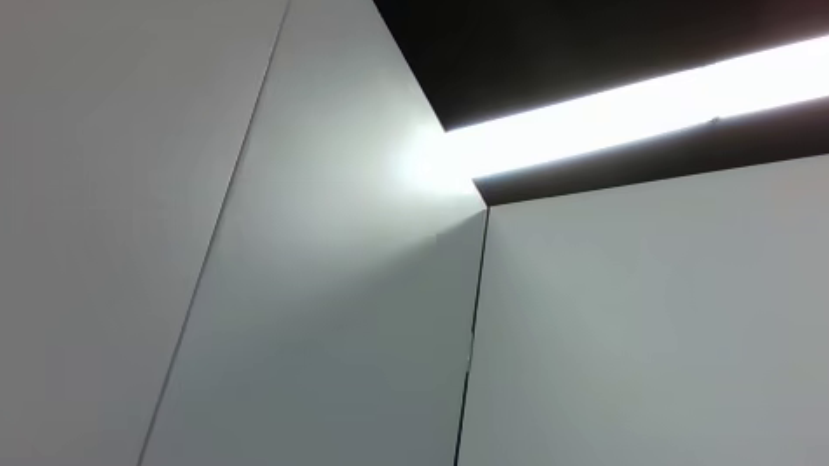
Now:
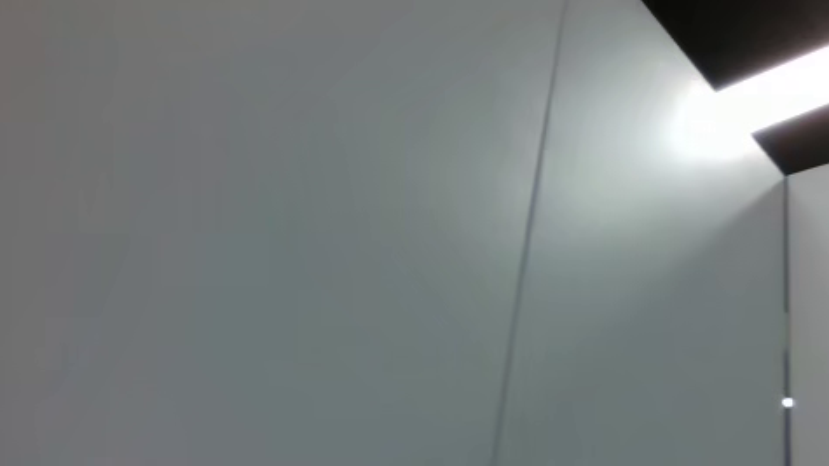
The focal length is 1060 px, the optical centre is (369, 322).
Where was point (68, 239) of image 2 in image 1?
out of view
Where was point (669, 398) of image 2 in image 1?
[347, 402]
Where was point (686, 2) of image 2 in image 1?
[425, 38]
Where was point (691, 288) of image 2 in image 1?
[385, 296]
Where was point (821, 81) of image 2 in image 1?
[534, 139]
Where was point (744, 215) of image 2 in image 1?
[445, 235]
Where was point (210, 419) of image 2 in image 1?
out of view
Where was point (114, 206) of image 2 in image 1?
out of view
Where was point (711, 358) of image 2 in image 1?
[394, 369]
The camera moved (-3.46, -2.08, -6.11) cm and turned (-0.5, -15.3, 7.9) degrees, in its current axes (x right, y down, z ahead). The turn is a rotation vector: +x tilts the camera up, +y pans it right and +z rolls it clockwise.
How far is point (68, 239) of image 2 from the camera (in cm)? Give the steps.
Match in image 1: out of view, so can't triangulate
Depth by eye ≈ 50.8 cm
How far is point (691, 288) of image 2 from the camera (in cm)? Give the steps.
Match in image 1: (385, 296)
Lens distortion: small
Without the rotation = (385, 296) rotated by (0.5, 15.3, -7.9) degrees = (671, 263)
Parallax in y = 263 - 288 = -25 px
Pixels from centre = 263 - 322 = -59 px
Depth = (focal length * move down - pixels from centre * move ahead) / parallax = (1060 * (-2.08) - (-59) * (-6.11)) / (-25) = (-2204.8 - 360.49) / (-25) = -2565.29 / (-25) = 102.6 cm
